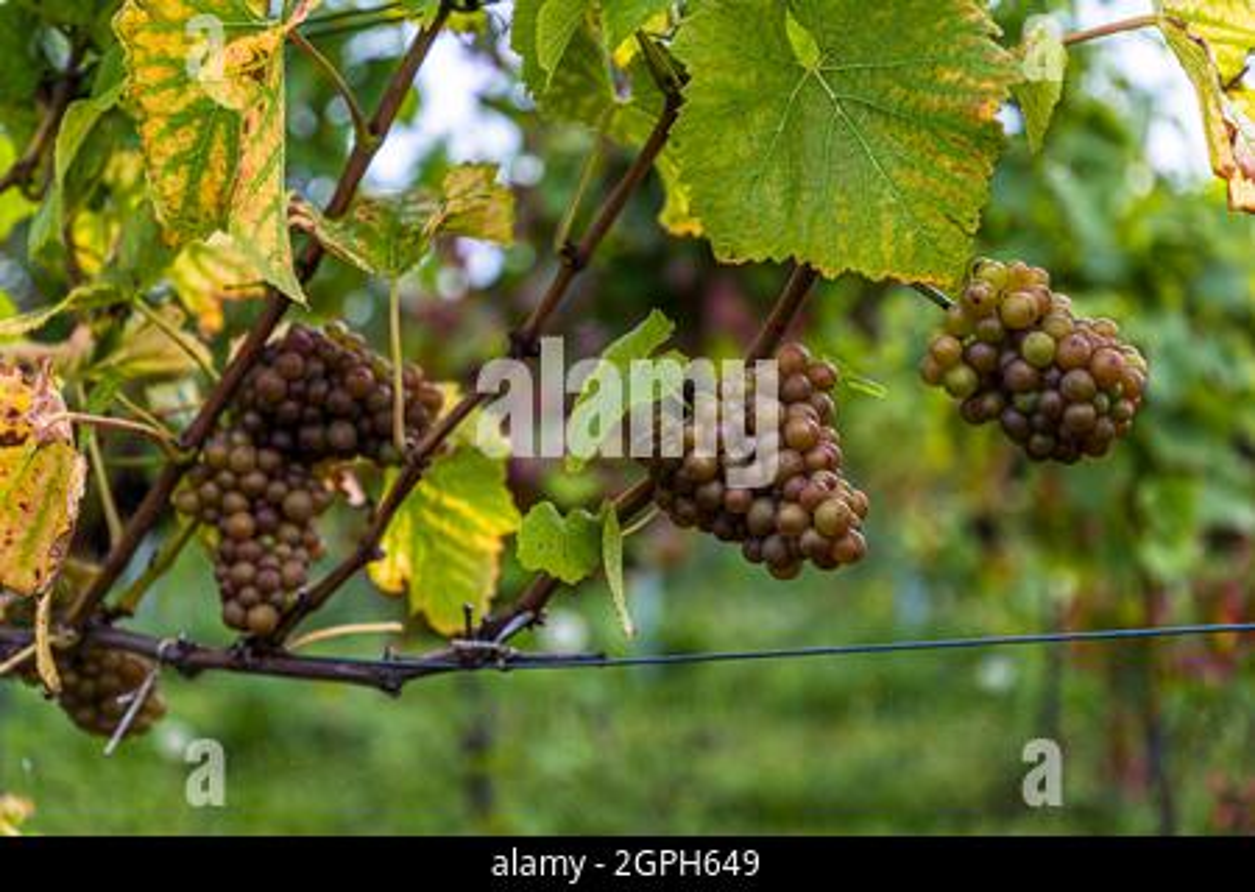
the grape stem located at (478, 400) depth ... 104.6 centimeters
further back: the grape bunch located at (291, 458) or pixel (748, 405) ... the grape bunch located at (291, 458)
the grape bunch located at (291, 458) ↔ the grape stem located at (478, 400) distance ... 9.5 centimeters
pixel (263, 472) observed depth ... 108.8 centimeters
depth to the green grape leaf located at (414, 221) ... 106.7 centimeters
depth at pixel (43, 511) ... 99.0 centimeters
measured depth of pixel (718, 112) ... 92.8 centimeters
